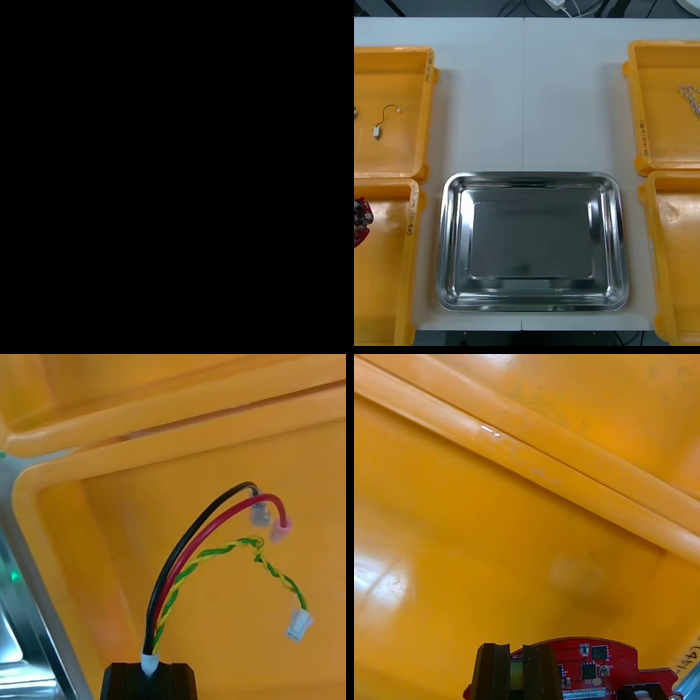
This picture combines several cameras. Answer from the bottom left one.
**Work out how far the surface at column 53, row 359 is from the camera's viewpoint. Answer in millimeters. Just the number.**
240

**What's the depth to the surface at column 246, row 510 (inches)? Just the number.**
10.6

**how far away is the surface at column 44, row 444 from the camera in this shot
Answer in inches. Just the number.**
7.8

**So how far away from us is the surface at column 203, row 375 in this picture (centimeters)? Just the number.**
21.6

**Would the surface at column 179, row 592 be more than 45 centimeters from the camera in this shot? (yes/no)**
No.

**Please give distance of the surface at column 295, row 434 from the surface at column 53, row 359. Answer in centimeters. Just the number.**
17.1

